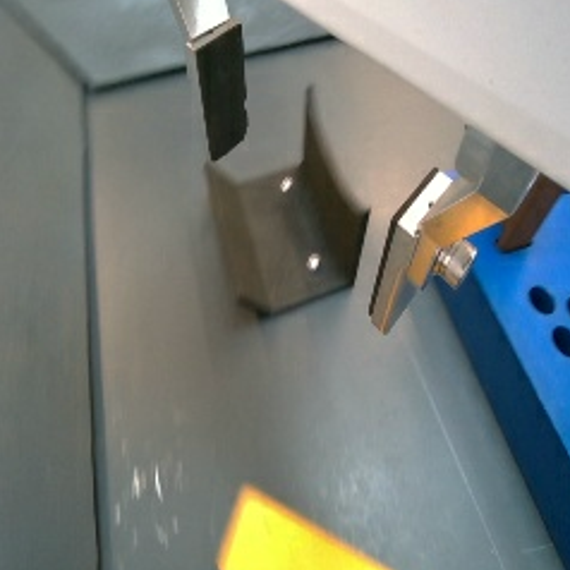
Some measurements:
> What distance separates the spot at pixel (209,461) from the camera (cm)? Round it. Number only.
27
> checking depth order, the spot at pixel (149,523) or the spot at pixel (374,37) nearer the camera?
spot at pixel (374,37)
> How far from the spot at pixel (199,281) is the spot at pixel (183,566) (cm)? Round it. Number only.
17
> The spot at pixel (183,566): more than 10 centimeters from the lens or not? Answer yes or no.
yes
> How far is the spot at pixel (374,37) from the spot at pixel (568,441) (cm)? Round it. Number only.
25
